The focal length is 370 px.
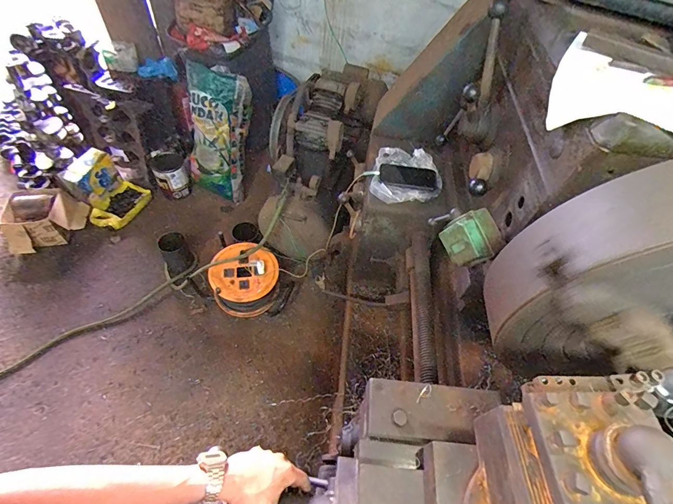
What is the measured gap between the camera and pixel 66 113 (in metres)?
1.536

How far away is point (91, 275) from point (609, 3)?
73.53 inches

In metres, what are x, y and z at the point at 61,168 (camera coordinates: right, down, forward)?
(-1.200, -0.362, 1.610)

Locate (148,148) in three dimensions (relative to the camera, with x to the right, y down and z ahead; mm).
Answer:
(-885, -486, 1737)

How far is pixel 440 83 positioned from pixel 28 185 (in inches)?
72.46

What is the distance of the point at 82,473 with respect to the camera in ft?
1.306

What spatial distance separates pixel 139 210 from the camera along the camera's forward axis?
1.744 metres

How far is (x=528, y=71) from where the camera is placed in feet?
2.357

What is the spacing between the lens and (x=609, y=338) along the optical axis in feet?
1.472

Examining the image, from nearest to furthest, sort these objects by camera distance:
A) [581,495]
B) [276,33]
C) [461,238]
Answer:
1. [581,495]
2. [461,238]
3. [276,33]

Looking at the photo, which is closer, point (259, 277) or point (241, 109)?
point (259, 277)

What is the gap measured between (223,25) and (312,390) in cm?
159.6

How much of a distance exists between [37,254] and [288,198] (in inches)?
44.64

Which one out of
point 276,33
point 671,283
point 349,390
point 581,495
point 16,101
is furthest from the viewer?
point 276,33

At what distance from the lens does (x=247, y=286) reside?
1.445 m

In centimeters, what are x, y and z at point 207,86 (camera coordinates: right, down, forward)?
(-53.4, -68.4, 152.4)

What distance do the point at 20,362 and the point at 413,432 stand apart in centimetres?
149.6

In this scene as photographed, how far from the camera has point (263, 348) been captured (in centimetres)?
149.0

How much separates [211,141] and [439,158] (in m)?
1.070

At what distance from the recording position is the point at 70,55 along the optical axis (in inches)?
65.95

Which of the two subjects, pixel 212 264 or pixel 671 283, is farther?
pixel 212 264

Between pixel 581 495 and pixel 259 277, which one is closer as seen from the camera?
pixel 581 495

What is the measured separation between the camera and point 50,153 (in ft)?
5.124
